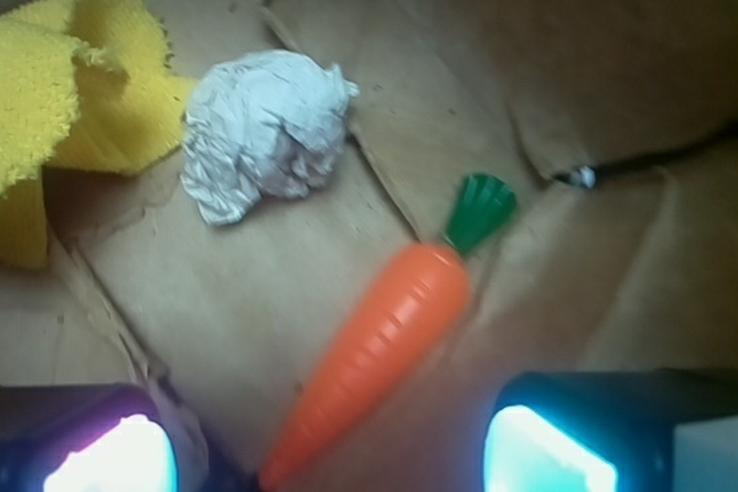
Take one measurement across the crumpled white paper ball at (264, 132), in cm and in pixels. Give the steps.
Real size ≈ 5.6 cm
Edge pixels: (244, 215), (284, 51)
Size in the image = √((284 − 244)² + (215 − 51)²) = 169 px
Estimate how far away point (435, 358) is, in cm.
15.9
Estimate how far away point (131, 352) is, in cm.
14.4
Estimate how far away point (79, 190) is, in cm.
15.3
